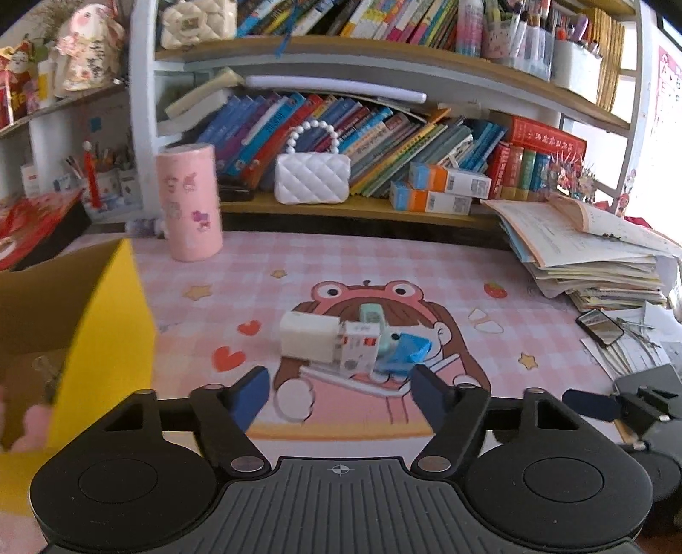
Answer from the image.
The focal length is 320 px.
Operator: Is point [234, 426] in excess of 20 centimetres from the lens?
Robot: no
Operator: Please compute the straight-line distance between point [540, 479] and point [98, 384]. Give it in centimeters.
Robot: 21.5 centimetres
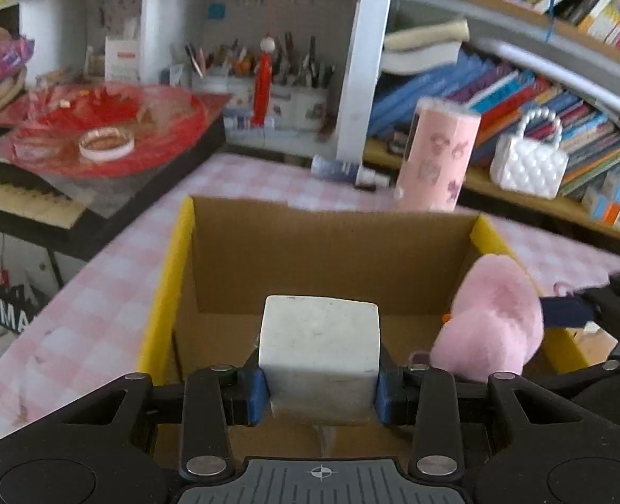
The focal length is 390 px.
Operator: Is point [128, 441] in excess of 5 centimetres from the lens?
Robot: yes
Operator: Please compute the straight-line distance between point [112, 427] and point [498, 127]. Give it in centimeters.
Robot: 65.1 centimetres
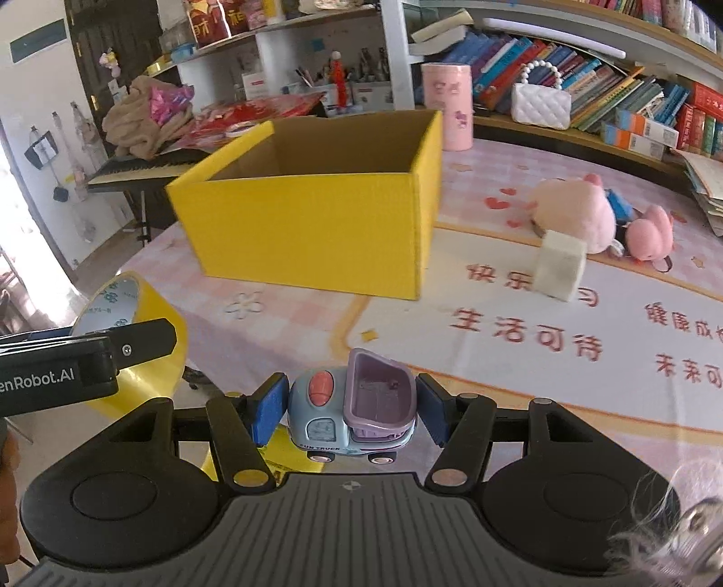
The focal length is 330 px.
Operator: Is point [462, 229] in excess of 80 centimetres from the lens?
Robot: no
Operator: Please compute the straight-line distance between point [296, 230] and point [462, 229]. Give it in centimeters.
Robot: 19.2 centimetres
